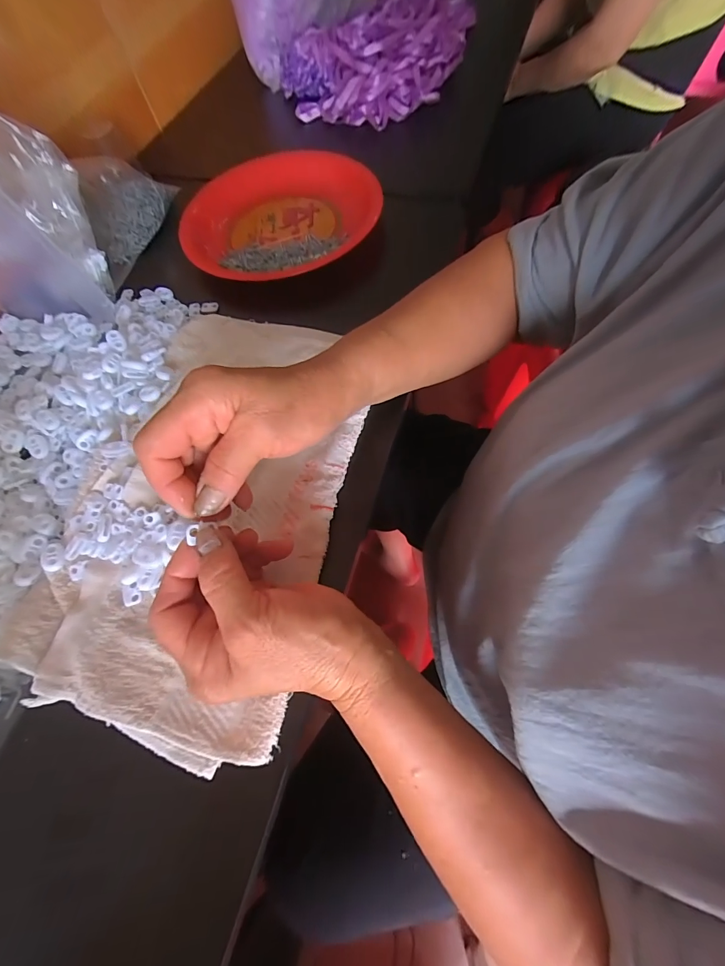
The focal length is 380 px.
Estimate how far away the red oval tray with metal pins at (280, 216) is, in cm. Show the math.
Opposite edges: (179, 243), (381, 185)
Real span ≈ 24.1 cm
Span in the image = √((381 − 179)² + (243 − 185)²) = 210 px
Distance = focal length × real span ÷ span in the image = 380 × 24.1 ÷ 210 = 43.6 cm
